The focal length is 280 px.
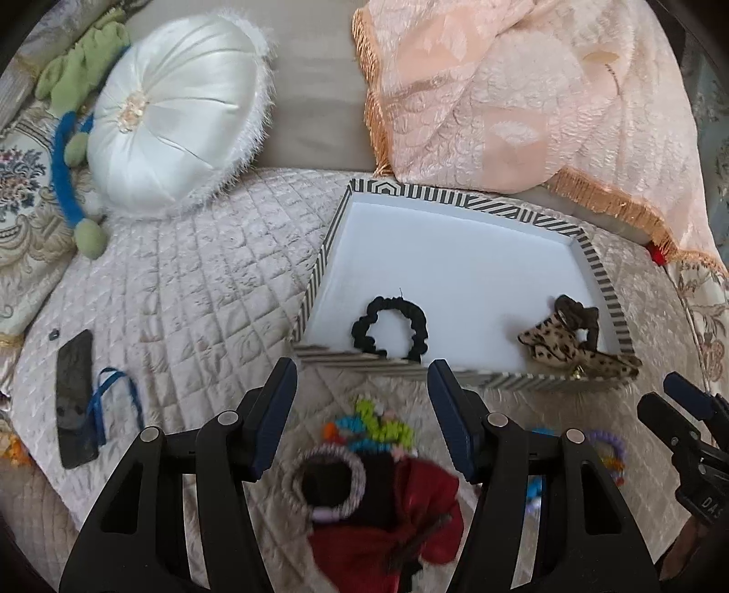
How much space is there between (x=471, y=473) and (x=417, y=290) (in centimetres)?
20.6

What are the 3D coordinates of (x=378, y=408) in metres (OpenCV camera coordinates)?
(0.013, 0.079, 0.191)

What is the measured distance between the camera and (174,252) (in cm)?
29.9

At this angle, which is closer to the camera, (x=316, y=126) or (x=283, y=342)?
(x=283, y=342)

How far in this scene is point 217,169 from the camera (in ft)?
1.038

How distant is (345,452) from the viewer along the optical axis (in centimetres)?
15.1

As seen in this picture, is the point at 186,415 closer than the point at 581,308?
Yes

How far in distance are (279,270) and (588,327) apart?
32.4 centimetres

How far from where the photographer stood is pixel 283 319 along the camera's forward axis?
0.247 meters

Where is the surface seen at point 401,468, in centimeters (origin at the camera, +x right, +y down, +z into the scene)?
(2.5, 10.4, 14.9)

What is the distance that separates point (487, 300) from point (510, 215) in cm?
14.1

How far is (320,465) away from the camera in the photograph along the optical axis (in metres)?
0.151

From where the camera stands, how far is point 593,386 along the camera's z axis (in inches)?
7.14

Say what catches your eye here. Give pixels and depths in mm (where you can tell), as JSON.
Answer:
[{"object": "brown scrunchie", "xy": [577, 314], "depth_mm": 221}, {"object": "striped-rim tray", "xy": [460, 200], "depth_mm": 317}, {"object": "black scrunchie", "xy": [391, 329], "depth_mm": 232}, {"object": "peach fringed throw", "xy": [523, 100], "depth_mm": 275}, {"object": "braided ring", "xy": [325, 478]}, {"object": "white round cushion", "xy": [178, 119], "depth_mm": 259}]

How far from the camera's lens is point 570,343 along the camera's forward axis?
0.191 m

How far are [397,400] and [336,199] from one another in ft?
0.888

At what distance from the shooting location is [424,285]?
265 millimetres
